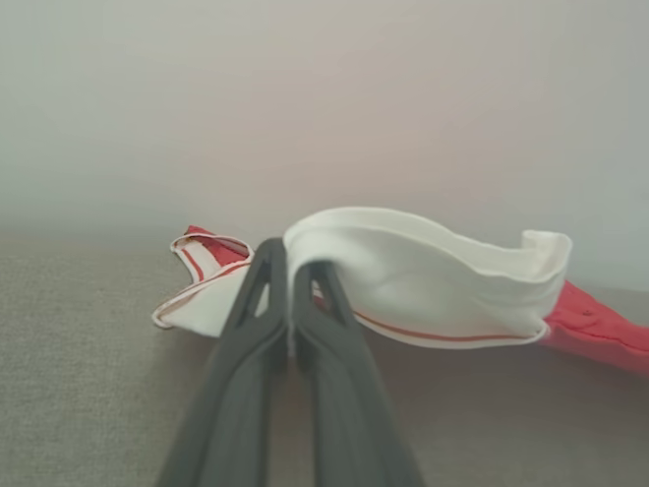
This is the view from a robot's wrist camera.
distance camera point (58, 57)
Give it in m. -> 0.412
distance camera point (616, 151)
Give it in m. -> 0.619
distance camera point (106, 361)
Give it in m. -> 0.267
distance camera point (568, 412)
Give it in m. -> 0.336
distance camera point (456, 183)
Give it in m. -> 0.587
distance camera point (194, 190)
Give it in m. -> 0.514
